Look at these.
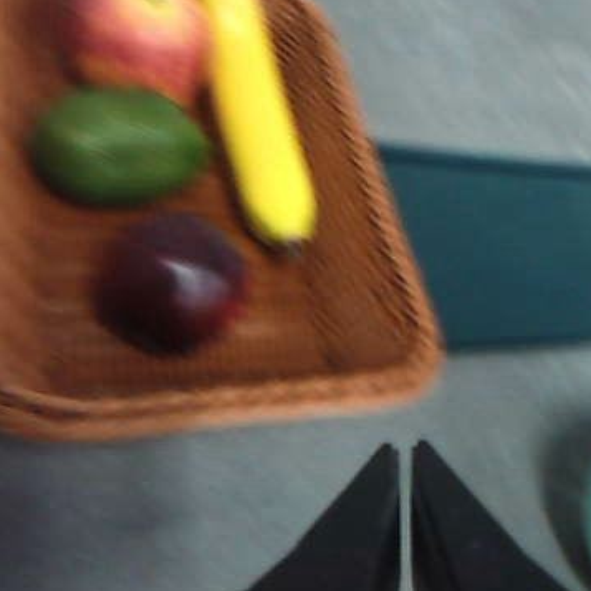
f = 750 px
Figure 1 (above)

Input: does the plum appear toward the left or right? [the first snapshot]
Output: left
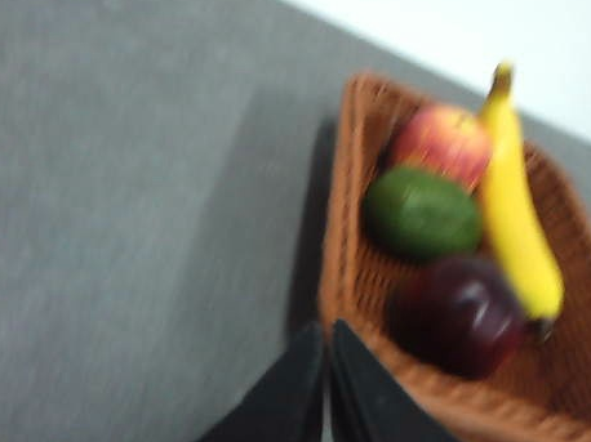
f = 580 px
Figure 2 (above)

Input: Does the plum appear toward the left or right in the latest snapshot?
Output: right
